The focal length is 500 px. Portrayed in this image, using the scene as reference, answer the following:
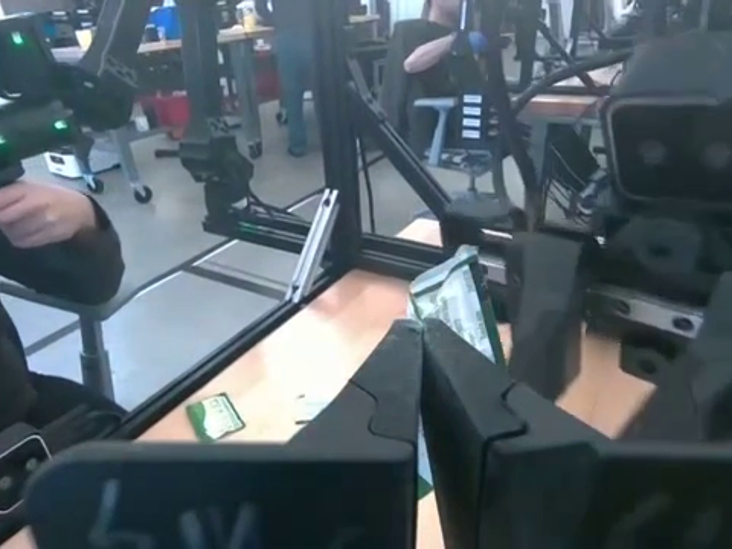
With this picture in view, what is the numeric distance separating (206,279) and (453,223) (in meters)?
2.558

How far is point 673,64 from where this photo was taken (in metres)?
0.151

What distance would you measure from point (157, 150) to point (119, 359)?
3.404 m

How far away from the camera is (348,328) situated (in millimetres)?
559

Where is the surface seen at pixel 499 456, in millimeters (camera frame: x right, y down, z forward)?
(16, 21, 58)

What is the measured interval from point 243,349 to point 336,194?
23.6 cm

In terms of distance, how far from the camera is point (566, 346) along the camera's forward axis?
0.171 metres

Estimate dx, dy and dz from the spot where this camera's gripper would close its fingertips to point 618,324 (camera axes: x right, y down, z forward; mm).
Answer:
(86, 1, 79)

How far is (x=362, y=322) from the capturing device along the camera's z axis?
0.567 metres

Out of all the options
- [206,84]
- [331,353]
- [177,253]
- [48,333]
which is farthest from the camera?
[177,253]

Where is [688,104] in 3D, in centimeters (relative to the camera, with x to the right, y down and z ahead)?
(9.5, -5.0, 14.4)

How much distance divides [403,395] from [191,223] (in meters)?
3.588

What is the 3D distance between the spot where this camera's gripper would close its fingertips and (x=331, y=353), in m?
0.418

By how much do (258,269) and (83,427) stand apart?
7.570 feet

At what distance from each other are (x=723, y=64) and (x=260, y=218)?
72.8 centimetres

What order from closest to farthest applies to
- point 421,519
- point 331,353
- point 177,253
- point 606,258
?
point 606,258, point 421,519, point 331,353, point 177,253

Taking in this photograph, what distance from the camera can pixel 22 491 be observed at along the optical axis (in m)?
0.355

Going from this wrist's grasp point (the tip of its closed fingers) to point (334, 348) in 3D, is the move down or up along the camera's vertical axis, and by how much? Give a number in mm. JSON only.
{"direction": "down", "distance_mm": 60}

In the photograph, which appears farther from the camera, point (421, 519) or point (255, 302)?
point (255, 302)

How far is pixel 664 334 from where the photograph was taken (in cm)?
17.6

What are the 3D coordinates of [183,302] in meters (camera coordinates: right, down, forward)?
(-0.894, 0.139, 2.420)

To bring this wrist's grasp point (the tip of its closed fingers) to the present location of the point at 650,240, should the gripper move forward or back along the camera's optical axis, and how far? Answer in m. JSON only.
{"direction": "forward", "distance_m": 0.066}

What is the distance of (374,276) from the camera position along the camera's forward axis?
66.3 cm

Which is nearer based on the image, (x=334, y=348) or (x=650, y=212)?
(x=650, y=212)

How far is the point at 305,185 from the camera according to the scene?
3588mm

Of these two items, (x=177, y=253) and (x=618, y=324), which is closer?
(x=618, y=324)

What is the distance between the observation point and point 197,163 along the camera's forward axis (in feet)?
2.541
